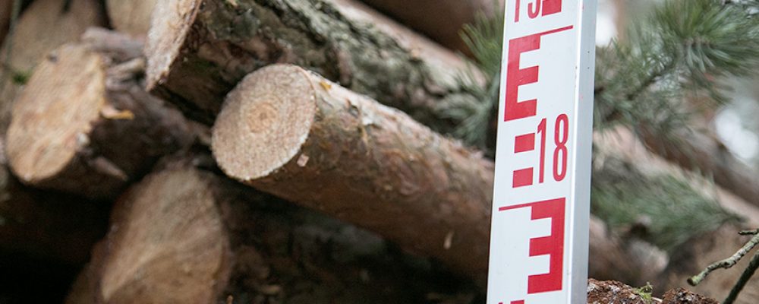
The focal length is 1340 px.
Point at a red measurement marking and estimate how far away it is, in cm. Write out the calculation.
Pixel: (546, 244)
Edges: (546, 201), (548, 291)
Size in pixels = sqrt((548 - 546)^2 + (291 - 201)^2) = 90 px
Physical size: about 5.0 cm
Distance = focal length * physical size / size in pixels = 1340 * 5.0 / 90 = 74.4 cm
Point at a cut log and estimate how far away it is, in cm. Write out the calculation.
Pixel: (376, 172)
Edges: (224, 111), (649, 278)
Size in pixels = sqrt((649 - 224)^2 + (278 - 111)^2) = 457 px
Physical size: about 31.6 cm
Distance = focal length * physical size / size in pixels = 1340 * 31.6 / 457 = 92.7 cm
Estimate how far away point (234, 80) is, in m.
0.933
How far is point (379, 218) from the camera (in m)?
0.965
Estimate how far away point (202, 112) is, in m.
0.963
